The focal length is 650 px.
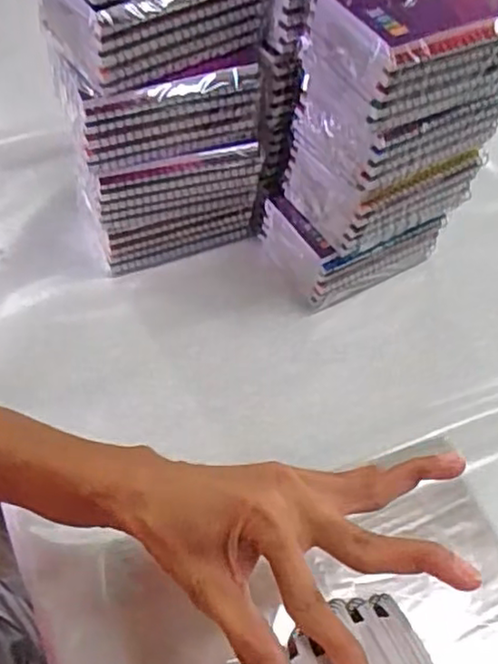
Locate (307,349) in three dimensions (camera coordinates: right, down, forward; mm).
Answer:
(49, 15, 538)

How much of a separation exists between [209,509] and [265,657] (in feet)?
0.213

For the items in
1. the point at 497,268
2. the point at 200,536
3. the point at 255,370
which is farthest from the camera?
the point at 497,268

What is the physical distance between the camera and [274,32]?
0.473m

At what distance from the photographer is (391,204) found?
1.634ft

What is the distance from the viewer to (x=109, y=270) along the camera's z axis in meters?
0.577

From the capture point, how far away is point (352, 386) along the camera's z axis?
51.7 centimetres

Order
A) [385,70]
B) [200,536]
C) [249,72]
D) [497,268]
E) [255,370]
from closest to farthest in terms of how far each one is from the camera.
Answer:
[200,536] → [385,70] → [249,72] → [255,370] → [497,268]

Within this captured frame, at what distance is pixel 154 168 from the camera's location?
49.4 centimetres

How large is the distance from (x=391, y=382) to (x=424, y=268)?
0.135 metres

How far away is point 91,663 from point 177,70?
395 mm

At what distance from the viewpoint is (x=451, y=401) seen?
50.9cm

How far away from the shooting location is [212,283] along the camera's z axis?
1.873 ft

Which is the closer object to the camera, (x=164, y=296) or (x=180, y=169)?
(x=180, y=169)

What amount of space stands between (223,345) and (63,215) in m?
0.210

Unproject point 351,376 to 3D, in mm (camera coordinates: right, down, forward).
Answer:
(83, 36, 523)

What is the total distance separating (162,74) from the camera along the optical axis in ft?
1.482

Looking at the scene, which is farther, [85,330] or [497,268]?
[497,268]

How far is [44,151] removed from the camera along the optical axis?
663mm

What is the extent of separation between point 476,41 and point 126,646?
439 mm

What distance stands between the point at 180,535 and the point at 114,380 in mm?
234

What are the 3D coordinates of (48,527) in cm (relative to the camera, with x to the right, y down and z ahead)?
(-13.5, 13.1, 43.0)

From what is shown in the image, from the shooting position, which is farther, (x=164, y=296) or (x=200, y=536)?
(x=164, y=296)
